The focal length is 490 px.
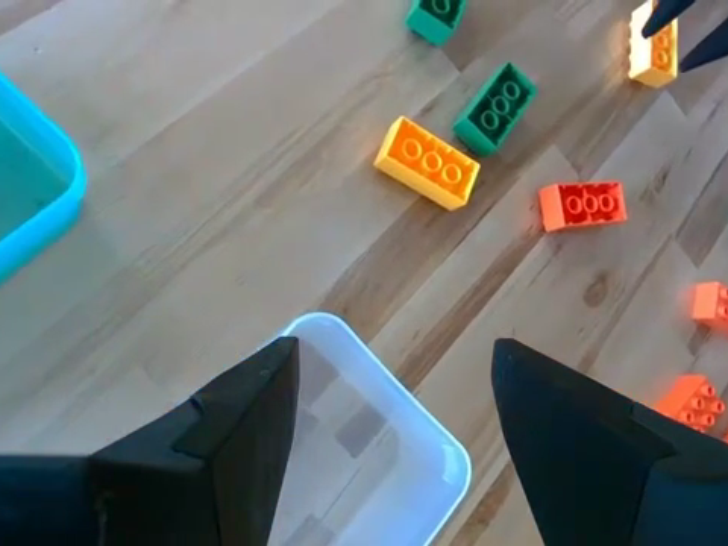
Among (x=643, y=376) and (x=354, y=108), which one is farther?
(x=643, y=376)

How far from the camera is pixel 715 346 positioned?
1.422ft

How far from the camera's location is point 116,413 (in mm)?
265

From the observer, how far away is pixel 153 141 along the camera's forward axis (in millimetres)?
288

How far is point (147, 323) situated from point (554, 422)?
0.249m

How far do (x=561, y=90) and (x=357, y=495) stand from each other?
350 mm

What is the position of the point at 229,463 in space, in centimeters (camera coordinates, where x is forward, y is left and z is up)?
(6.3, 1.7, -2.5)

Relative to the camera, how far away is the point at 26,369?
252 mm

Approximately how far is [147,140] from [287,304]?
0.417ft

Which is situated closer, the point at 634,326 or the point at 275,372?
the point at 275,372

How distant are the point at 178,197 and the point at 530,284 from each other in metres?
0.254

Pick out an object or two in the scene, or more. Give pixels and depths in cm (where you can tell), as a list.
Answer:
- green tray [9, 199]: 25.7 cm
- clear tray [372, 442]

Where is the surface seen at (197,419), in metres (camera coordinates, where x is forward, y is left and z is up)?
(0.068, 0.023, -0.020)

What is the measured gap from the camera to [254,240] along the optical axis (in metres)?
0.303

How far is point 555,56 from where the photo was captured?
40.9 cm

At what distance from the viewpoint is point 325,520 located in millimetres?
294

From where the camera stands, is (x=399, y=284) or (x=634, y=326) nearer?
(x=399, y=284)

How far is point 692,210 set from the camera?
1.460 feet
